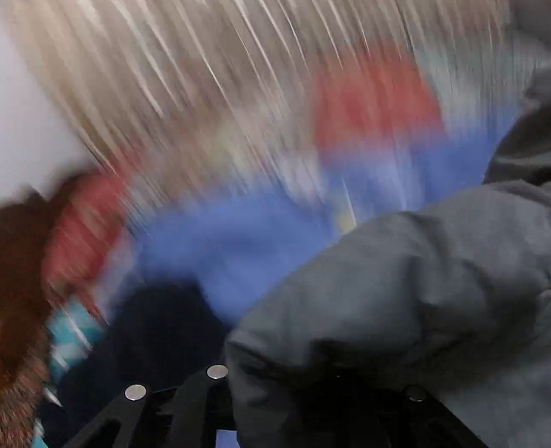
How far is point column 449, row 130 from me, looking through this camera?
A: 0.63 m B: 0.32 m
B: 0.32 m
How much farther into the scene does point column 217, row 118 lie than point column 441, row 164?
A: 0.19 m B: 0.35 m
A: 0.19 m
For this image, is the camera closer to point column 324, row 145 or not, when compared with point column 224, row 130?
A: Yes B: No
A: Yes
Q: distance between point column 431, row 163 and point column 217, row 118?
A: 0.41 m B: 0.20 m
A: 0.41 m
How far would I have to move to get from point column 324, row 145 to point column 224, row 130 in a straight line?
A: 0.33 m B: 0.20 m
B: 0.20 m
